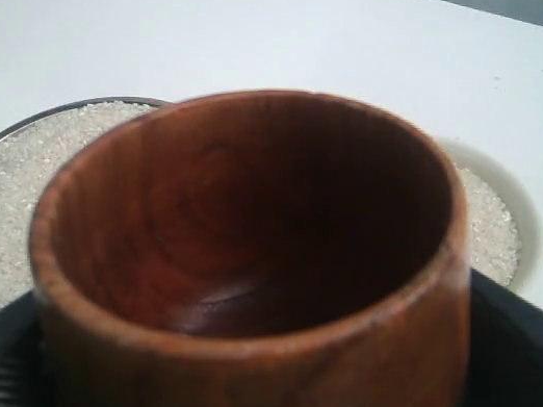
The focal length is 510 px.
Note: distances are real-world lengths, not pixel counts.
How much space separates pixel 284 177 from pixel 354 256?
0.03 metres

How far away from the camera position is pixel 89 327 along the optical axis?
65 mm

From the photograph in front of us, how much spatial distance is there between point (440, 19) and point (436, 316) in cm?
47.0

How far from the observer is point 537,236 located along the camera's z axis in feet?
1.15

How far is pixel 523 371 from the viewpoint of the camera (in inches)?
3.15

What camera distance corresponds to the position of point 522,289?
33.1 centimetres

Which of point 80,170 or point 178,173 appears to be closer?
point 80,170

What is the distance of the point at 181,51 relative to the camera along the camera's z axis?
481 mm

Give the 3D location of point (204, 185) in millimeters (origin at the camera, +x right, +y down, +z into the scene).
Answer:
(-16, -4, 119)

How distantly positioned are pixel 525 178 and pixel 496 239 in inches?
4.08

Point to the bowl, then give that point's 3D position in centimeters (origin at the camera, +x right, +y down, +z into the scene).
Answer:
(518, 214), at (14.4, 0.6, 30.6)

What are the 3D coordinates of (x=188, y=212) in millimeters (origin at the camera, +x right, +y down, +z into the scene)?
(-20, 2, 120)

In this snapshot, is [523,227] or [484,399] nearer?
[484,399]

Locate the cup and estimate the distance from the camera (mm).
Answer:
(256, 266), 130 mm

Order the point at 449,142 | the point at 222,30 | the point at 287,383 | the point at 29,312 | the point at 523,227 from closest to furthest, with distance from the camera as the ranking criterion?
the point at 287,383 < the point at 29,312 < the point at 523,227 < the point at 449,142 < the point at 222,30

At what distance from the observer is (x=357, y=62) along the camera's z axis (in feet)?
1.50

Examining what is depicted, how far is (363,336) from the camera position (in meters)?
0.06

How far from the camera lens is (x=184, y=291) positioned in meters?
0.12

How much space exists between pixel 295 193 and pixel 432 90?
347mm
